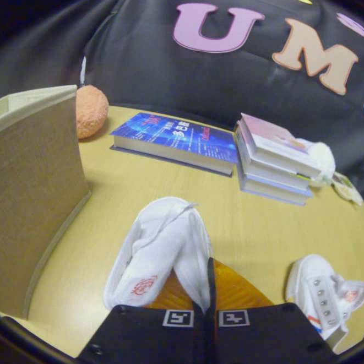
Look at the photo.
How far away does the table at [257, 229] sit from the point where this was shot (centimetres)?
24.2 centimeters.
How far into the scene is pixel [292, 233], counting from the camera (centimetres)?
24.3 centimeters.
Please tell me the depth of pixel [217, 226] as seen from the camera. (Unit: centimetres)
23.8 centimeters.
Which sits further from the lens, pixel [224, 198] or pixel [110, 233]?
Pixel [224, 198].
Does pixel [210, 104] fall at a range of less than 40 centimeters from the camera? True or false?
False.
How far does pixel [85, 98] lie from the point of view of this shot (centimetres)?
33.0 centimeters.
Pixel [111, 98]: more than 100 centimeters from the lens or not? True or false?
False.
